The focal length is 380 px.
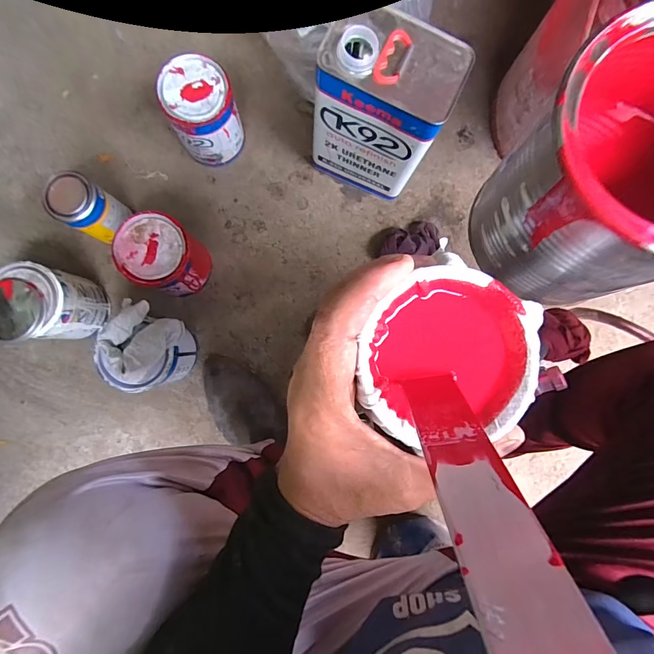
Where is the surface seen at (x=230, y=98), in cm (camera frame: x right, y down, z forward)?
(-14.4, -33.9, 57.0)

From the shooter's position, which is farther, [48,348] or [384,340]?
[48,348]

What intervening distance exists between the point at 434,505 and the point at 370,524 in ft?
0.38

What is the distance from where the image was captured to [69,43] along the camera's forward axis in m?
0.69

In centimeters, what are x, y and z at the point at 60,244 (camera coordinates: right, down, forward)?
(-46.4, -14.3, 66.8)

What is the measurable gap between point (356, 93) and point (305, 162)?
0.804ft

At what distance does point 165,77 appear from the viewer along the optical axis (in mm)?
549

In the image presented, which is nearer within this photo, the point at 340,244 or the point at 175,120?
the point at 175,120

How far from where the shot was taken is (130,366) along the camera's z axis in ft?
1.60

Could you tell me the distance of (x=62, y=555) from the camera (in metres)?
0.21

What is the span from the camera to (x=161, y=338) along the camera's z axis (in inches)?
20.29

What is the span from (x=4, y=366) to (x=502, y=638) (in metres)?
0.81

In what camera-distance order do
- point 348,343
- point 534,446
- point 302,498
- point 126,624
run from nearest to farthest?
1. point 348,343
2. point 302,498
3. point 126,624
4. point 534,446

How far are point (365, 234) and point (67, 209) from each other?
455mm

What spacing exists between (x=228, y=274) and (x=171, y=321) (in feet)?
0.53

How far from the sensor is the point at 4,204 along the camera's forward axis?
0.66 metres

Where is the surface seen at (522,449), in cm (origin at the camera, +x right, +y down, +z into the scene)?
(26.3, 16.5, 51.7)

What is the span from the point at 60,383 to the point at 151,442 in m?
0.18

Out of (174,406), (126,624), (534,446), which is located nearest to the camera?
(126,624)

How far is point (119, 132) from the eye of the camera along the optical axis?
0.68m

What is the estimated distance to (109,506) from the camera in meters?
0.24

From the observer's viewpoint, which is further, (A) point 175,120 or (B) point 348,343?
(A) point 175,120

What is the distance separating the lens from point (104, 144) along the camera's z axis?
26.60 inches
